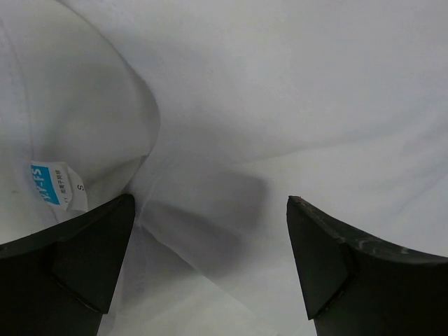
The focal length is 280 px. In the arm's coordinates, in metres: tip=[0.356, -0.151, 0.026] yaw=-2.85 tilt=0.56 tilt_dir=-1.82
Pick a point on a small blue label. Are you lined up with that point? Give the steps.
Small blue label: pixel (40, 173)
Going straight down, the gripper lands at: (202, 189)
Gap right in the image ≈ -0.080 m
Gap up in the image ≈ 0.021 m
Image right, in the arm's axes = (cos(yaw), sin(yaw)) = (cos(-2.85), sin(-2.85)) = (-0.958, -0.287)
Image up, in the arm's axes = (-sin(yaw), cos(yaw)) = (0.287, -0.958)
Move = gap right × image right + gap up × image up = -0.080 × (-0.958, -0.287) + 0.021 × (0.287, -0.958) = (0.083, 0.003) m
Goal = tip + move = (0.356, -0.151) + (0.083, 0.003) = (0.439, -0.148) m
Distance to move = √(0.083² + 0.003²) = 0.083 m
Lined up (within 0.02 m)? 0.083 ≥ 0.02, so no
